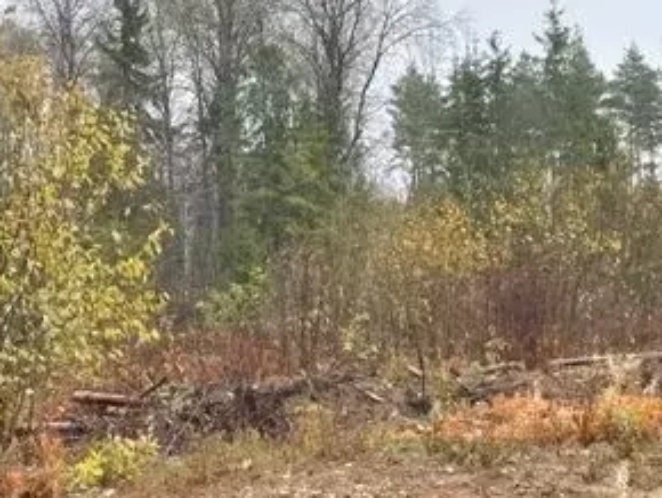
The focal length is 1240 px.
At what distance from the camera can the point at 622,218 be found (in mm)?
20024

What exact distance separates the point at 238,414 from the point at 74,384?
145 centimetres

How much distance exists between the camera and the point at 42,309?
31.4 ft

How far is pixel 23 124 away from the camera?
9.88 meters

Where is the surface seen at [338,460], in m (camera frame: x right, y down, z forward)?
(0.05, 1.45, 8.51)

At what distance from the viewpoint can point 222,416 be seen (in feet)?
35.4

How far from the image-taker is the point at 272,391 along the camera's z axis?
36.4ft

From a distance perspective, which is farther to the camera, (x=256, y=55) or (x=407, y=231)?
(x=256, y=55)

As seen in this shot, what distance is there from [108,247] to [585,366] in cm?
485

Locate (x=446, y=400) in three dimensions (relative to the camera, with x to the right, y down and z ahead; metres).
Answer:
(1.04, 1.37, 11.20)

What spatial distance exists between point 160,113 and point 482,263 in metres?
24.6

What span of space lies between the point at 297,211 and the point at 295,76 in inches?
352

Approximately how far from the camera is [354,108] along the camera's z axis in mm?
41789

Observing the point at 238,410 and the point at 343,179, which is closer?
the point at 238,410

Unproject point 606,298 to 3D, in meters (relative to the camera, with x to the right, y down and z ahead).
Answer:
(3.57, 0.64, 16.12)

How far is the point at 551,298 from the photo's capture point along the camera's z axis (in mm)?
14659

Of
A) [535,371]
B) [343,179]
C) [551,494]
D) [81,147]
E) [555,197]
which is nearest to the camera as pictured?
[551,494]

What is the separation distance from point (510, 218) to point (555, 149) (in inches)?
642

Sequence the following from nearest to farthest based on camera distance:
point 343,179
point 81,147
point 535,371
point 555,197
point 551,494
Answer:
point 551,494 < point 81,147 < point 535,371 < point 555,197 < point 343,179

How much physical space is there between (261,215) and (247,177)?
8.00ft

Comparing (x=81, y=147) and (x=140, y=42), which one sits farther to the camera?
(x=140, y=42)

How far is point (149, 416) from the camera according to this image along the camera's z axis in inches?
429

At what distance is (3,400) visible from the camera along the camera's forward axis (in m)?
9.79
